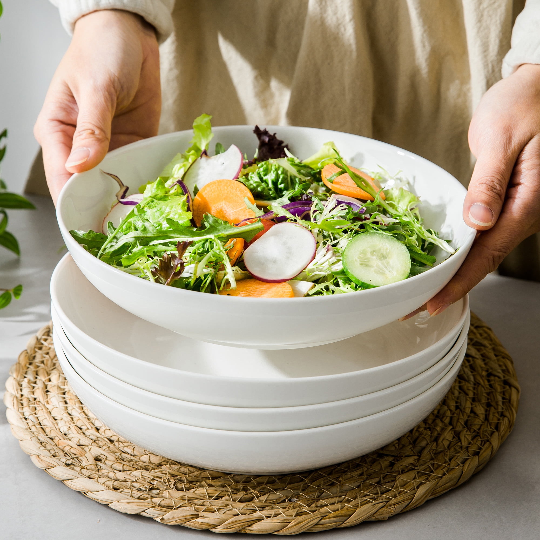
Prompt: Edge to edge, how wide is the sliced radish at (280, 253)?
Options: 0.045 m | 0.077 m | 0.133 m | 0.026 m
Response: 0.045 m

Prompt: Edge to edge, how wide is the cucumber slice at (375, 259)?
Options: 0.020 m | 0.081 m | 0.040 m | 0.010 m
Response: 0.040 m

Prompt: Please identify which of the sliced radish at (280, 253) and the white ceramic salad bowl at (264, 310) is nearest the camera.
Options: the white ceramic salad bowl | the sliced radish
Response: the white ceramic salad bowl

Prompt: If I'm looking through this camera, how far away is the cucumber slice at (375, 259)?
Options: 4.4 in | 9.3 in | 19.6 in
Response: 19.6 in

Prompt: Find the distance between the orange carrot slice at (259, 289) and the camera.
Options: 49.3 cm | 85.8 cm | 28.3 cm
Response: 49.3 cm

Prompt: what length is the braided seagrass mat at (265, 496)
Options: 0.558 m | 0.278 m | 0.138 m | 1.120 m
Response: 0.278 m

